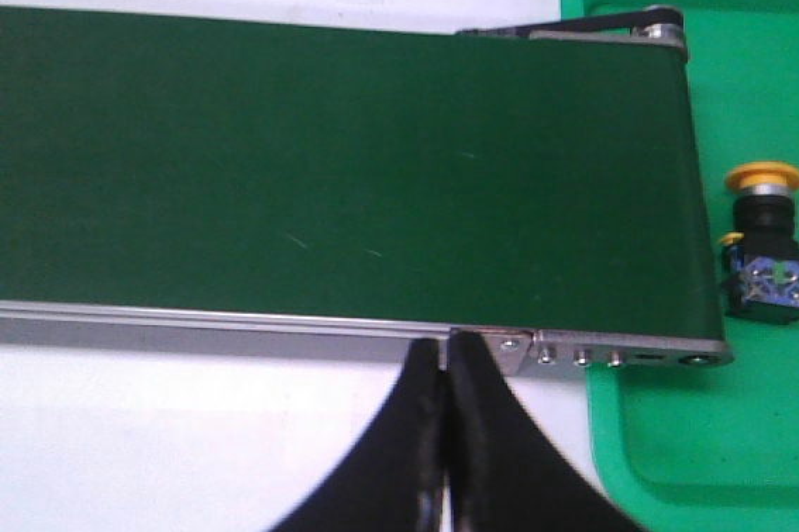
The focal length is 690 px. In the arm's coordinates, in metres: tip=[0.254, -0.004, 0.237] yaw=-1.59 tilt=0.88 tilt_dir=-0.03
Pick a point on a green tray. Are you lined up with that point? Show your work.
Green tray: pixel (775, 448)
Spot straight below the gripper: (459, 523)
Gap right in the picture ≈ 0.147 m
Gap up in the picture ≈ 0.031 m
Picture right, in the arm's axes = (cos(yaw), sin(yaw)) = (cos(-1.59), sin(-1.59)) = (-0.019, -1.000)
Picture up, in the arm's axes = (-sin(yaw), cos(yaw)) = (1.000, -0.019)
Move = gap right × picture right + gap up × picture up = 0.147 × (-0.019, -1.000) + 0.031 × (1.000, -0.019) = (0.028, -0.148) m
Target = tip + move = (0.254, -0.004) + (0.028, -0.148) = (0.282, -0.152) m
Length of the move = √(0.028² + (-0.148)²) = 0.151 m
Lined up (within 0.02 m)? 0.151 ≥ 0.02, so no
